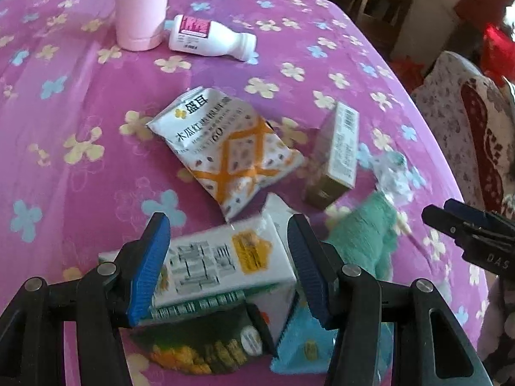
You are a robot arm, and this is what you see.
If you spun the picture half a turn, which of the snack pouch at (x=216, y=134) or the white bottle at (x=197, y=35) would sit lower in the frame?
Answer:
The white bottle
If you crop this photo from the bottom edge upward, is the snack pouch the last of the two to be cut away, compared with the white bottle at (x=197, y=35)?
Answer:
No
